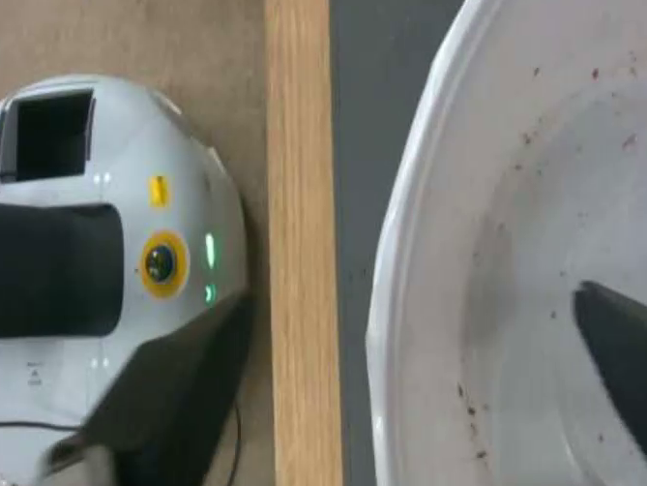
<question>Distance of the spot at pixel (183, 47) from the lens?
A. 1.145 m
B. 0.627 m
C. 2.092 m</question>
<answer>A</answer>
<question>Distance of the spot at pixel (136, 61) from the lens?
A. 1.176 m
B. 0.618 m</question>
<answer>A</answer>
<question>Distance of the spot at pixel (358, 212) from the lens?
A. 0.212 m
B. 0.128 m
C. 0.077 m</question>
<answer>A</answer>
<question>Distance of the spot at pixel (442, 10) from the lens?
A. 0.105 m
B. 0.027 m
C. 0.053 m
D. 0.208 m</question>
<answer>D</answer>
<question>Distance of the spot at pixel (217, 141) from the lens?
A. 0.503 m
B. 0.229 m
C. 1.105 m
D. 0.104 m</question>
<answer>C</answer>
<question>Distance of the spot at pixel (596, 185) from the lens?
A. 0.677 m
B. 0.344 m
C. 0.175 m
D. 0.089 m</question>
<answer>C</answer>
